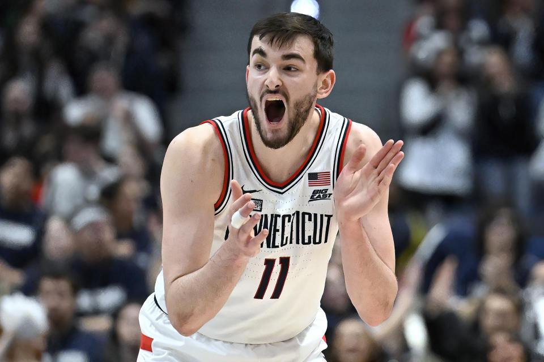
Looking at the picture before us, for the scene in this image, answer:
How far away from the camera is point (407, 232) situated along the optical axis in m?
18.0

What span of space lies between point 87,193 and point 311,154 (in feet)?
33.8

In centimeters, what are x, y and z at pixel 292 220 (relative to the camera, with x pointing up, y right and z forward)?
(-20, 10, 863)

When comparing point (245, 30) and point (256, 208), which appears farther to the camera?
point (245, 30)

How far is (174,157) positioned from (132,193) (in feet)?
32.6

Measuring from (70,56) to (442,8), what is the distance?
5004 millimetres

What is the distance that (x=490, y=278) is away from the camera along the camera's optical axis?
52.0 ft

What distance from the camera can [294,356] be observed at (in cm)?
903

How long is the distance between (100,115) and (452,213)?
446 cm

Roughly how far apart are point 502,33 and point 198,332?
13.6 m

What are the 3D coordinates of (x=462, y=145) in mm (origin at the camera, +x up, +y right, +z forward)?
(417, 2205, 19781)

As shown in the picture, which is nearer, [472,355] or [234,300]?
[234,300]

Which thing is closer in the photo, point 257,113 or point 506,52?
point 257,113

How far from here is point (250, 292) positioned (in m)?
8.79

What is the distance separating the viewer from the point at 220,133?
8625 mm

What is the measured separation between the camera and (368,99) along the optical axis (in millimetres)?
24281

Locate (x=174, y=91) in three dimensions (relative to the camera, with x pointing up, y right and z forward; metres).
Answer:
(1.31, -1.42, 24.80)

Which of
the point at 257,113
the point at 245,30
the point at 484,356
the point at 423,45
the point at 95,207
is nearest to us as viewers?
the point at 257,113

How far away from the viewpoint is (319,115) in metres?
9.05

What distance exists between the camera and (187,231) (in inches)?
319

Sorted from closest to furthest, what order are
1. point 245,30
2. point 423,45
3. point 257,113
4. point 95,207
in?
1. point 257,113
2. point 95,207
3. point 423,45
4. point 245,30

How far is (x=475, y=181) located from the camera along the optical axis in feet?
65.0

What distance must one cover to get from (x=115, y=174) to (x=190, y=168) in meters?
10.8
